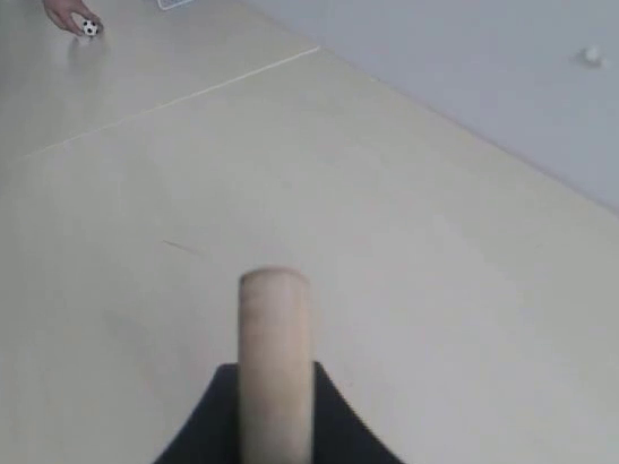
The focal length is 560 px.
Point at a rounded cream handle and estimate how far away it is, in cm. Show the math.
Location: (275, 328)
Opposite edges: (239, 405), (314, 405)
Apparent span = 314 - 239 = 75 px
Actual span ≈ 1.2 cm
Distance from the camera = focal length · actual span / apparent span = 560 · 1.2 / 75 = 9.0 cm
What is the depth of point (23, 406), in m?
0.470
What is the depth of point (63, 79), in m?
1.095
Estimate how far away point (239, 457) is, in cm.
9.5
